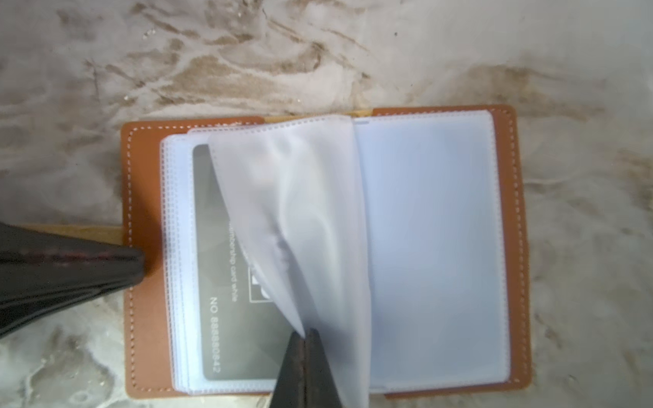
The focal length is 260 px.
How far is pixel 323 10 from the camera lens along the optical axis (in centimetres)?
10.7

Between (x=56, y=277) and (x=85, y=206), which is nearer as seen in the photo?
(x=56, y=277)

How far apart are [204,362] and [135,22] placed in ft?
0.445

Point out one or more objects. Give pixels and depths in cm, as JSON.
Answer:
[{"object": "pale sleeve", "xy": [432, 229], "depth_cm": 10.6}]

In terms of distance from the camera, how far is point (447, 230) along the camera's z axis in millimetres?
107

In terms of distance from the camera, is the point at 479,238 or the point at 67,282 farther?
the point at 479,238

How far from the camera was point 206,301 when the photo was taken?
0.099m

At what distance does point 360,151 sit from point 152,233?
90 millimetres

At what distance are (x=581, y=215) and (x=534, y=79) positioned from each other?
55 millimetres

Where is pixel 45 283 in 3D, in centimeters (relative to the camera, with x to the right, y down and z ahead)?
(-7.9, 2.1, 6.6)

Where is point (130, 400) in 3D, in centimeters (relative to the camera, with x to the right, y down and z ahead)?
(-8.1, 7.6, 10.1)

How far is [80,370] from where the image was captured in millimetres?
100

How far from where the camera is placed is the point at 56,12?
0.325 ft

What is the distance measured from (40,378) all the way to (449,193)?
0.183m

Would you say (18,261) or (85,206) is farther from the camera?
(85,206)

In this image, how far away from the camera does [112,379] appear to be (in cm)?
10.1

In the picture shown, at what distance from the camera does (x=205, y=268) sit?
9.9 centimetres

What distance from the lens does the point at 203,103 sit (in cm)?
10.3
